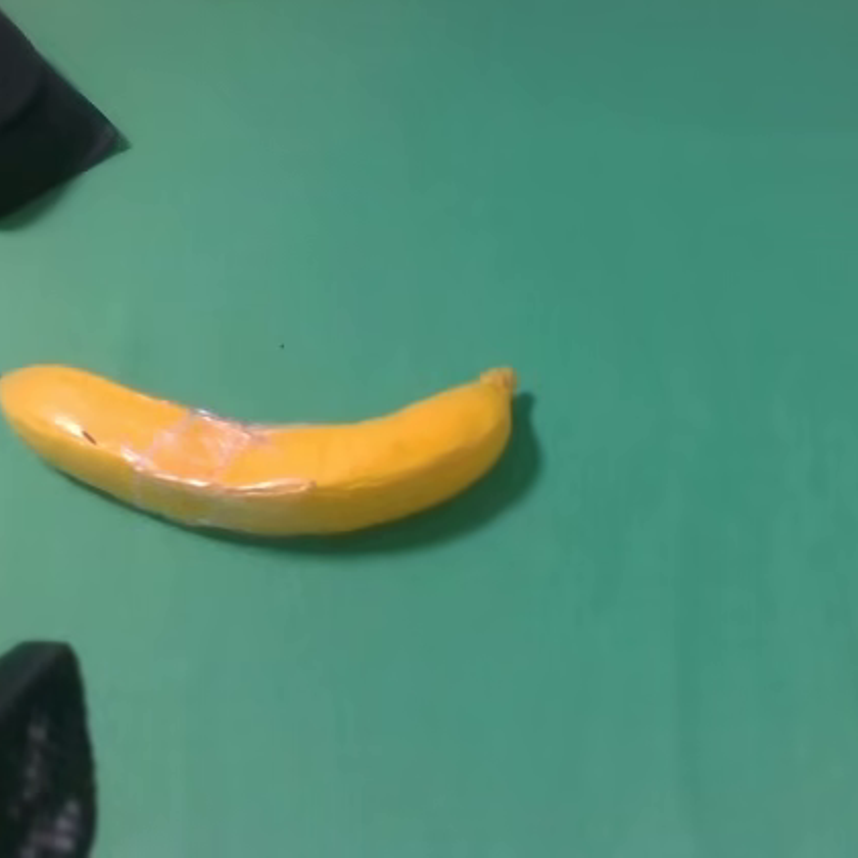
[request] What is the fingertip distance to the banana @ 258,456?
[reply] About 29.7 cm.
